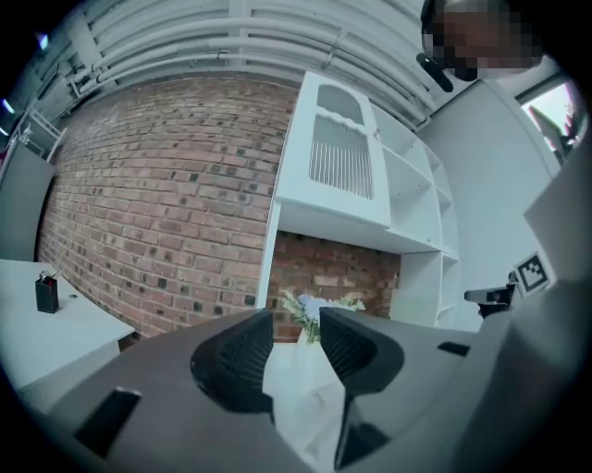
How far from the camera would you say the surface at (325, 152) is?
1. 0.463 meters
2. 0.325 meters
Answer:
2
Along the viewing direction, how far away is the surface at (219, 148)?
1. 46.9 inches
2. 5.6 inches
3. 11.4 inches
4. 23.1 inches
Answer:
4
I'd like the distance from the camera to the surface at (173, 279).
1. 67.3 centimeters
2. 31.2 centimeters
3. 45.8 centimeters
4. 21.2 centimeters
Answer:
3
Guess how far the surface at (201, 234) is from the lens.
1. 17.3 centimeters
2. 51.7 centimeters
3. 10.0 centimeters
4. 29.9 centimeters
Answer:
2
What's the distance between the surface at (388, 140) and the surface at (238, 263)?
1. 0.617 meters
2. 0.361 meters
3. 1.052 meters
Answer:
3
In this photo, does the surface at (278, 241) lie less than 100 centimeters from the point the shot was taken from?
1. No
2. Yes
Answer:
2
